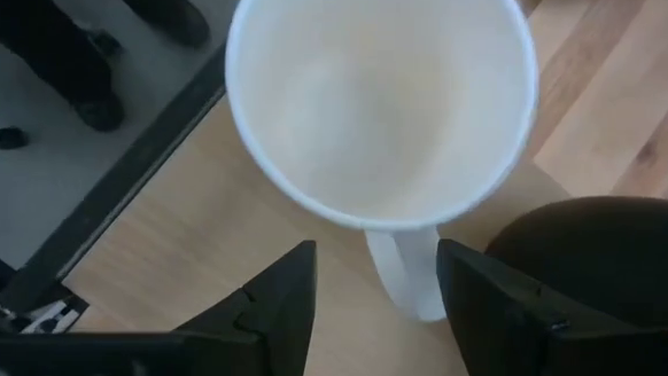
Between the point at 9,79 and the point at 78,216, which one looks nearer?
the point at 78,216

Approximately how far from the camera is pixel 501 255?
161 millimetres

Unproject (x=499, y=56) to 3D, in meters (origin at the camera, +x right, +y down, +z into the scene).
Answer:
(0.044, -0.035, 0.097)

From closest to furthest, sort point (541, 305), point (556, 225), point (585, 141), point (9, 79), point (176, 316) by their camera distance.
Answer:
point (541, 305), point (556, 225), point (176, 316), point (585, 141), point (9, 79)

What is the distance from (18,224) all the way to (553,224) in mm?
1298

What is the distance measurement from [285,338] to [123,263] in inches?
5.98

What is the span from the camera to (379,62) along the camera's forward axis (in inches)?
4.87

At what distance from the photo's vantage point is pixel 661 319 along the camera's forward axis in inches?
3.73

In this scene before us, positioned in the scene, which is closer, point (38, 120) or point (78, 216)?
point (78, 216)

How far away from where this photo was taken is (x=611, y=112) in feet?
1.239

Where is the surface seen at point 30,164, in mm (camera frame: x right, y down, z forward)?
(-836, -65, 1034)

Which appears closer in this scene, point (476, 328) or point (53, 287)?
point (476, 328)

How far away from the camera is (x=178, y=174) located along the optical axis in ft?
0.626

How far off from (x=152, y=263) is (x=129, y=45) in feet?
3.635

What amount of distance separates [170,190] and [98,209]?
3.9 cm

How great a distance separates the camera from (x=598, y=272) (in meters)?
0.118

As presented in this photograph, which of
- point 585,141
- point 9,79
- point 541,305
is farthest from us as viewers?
point 9,79

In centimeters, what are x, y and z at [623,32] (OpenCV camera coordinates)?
(30.6, -16.4, 38.2)

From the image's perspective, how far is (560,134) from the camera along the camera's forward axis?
37.3cm

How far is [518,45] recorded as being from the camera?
0.092 metres

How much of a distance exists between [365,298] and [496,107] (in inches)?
5.25

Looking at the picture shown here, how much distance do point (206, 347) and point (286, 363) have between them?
3.5 cm

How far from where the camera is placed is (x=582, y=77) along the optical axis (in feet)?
1.234
